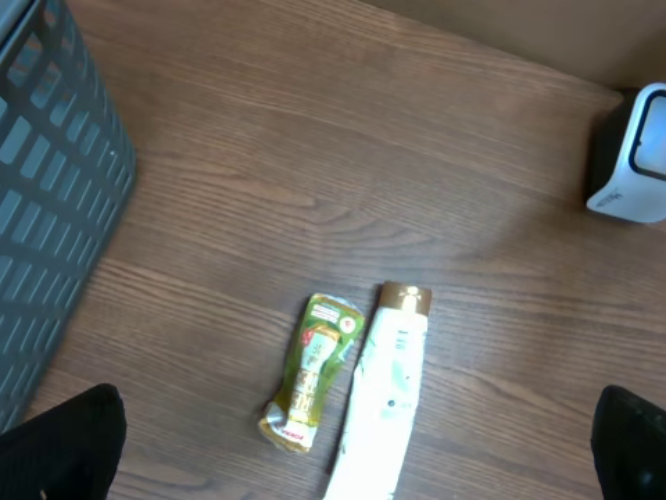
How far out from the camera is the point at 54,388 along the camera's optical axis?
417mm

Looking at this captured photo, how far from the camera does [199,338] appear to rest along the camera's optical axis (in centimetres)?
43.6

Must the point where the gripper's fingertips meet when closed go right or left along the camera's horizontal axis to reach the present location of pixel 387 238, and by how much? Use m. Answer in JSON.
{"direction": "right", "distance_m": 0.055}

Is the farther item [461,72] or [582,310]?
[461,72]

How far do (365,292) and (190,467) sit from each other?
0.23m

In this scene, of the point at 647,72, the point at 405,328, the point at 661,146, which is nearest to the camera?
the point at 405,328

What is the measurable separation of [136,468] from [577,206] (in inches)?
20.58

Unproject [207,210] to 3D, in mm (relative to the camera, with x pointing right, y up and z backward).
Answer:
(-127, 40, -463)

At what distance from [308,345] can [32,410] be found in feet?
0.85

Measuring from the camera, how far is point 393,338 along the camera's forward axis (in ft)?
1.34

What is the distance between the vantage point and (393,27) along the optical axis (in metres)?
0.53

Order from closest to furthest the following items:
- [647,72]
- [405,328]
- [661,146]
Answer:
[405,328]
[661,146]
[647,72]

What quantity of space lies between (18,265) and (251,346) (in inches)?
8.13

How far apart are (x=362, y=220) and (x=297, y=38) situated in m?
0.23

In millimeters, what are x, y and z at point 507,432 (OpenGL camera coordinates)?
(173, -181, -437)

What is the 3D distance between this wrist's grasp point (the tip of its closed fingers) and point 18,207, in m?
0.27

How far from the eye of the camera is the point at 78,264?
377mm

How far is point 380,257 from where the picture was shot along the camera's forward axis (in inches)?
18.35

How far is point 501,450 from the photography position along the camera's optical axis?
17.05 inches

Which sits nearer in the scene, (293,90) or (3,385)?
(3,385)

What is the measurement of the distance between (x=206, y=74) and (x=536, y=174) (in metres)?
0.38

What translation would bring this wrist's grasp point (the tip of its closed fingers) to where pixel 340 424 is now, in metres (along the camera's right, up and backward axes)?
(0.005, -0.132, -0.332)

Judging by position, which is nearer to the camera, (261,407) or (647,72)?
(261,407)

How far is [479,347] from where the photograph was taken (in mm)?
453

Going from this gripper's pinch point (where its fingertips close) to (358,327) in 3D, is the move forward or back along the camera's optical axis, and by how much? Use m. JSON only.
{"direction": "forward", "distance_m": 0.313}

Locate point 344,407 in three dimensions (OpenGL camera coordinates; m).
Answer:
(0.012, -0.151, -0.431)

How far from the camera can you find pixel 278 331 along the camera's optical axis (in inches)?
17.41
